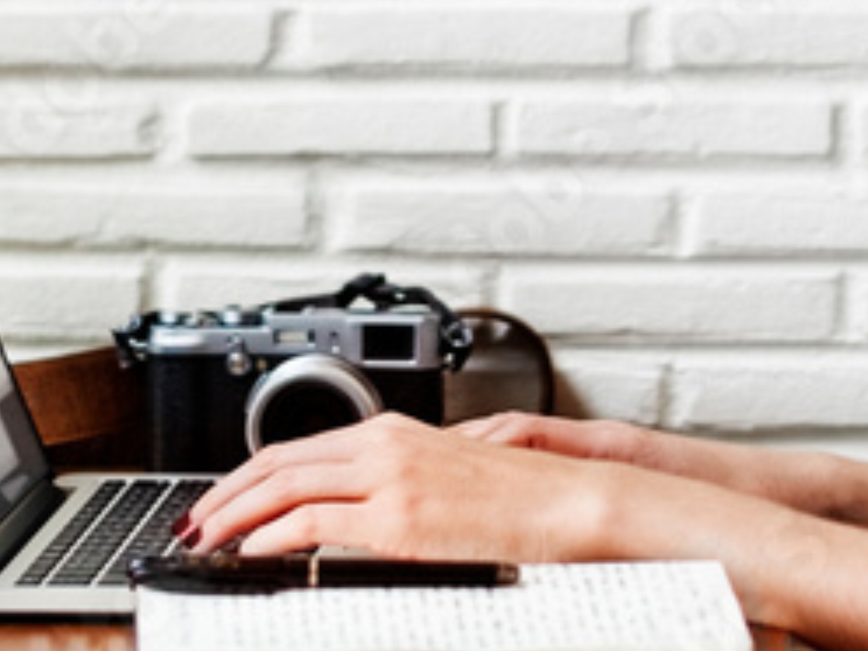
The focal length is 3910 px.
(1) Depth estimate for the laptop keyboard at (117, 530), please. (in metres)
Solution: 1.43 meters
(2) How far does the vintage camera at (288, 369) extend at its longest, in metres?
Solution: 0.13 meters
